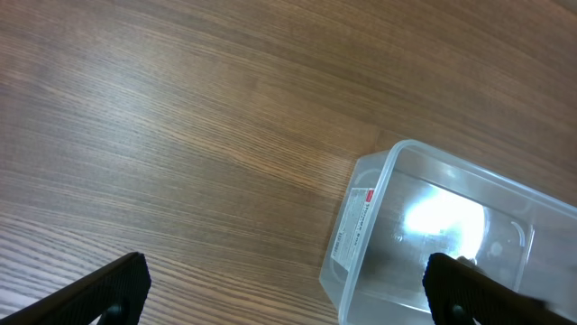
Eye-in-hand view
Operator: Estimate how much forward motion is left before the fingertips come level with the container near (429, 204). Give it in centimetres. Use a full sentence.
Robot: Looking down the gripper's axis, the fingertips are behind the container by 24.8 centimeters.
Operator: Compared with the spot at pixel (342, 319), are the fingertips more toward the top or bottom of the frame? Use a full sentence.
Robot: The fingertips are nearer the top of the frame than the spot at pixel (342, 319).
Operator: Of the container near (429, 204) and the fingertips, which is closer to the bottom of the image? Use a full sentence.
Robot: The fingertips are closer to the bottom edge than the container near (429, 204).
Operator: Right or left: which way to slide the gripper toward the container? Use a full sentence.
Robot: With respect to the fingers, the container is located on the right.
